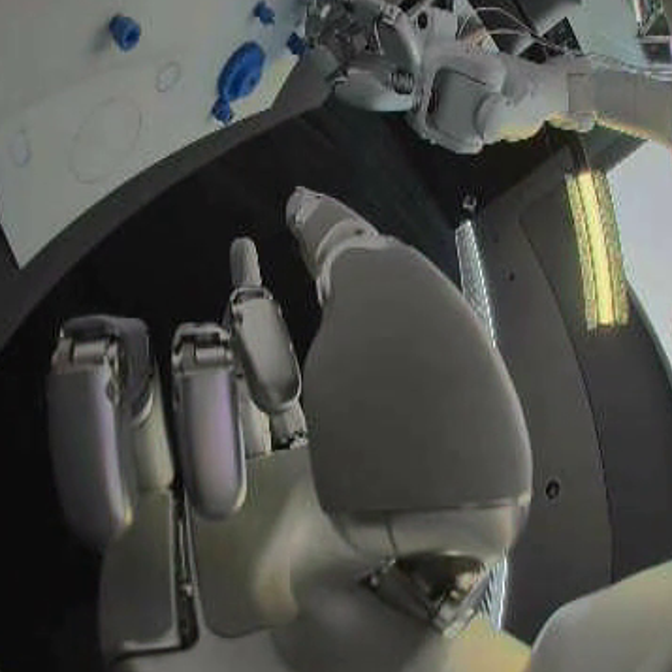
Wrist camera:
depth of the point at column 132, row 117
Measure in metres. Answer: Its depth is about 0.121 meters.
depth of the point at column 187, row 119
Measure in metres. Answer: Its depth is about 0.187 meters.
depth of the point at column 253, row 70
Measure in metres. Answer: Its depth is about 0.194 meters.
